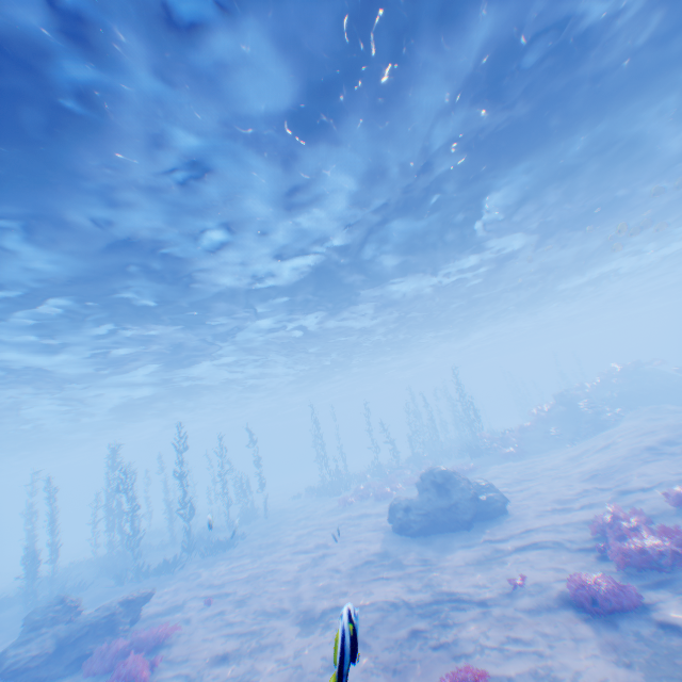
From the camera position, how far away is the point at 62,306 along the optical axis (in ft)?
47.7

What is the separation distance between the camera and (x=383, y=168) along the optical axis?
11523 mm

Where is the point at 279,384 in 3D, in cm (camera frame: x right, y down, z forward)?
(-778, 548, 4328)

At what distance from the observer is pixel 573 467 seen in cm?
1734

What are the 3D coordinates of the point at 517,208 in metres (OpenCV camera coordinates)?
(8.41, -6.33, 16.27)

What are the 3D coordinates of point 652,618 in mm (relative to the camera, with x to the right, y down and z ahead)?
(5784, 5151, 6328)

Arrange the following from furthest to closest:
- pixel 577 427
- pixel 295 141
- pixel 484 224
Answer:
pixel 577 427 → pixel 484 224 → pixel 295 141

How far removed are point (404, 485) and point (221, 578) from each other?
14527mm

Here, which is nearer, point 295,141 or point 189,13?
point 189,13

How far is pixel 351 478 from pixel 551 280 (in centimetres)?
2696

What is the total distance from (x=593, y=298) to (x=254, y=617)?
47453 mm

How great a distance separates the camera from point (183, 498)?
1995 cm

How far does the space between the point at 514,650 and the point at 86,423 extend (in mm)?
43743

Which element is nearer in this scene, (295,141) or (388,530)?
(295,141)

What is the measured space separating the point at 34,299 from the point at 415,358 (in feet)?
144

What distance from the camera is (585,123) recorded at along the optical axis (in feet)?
38.9

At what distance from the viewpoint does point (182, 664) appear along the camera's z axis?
905 cm

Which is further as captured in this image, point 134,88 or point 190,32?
point 134,88

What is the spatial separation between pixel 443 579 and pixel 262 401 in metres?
45.8

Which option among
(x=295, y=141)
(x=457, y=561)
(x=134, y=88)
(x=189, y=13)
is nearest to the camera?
(x=189, y=13)

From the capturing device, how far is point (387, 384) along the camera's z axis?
242 ft

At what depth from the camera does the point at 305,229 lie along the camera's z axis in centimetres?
1368

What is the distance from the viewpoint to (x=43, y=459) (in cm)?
5400
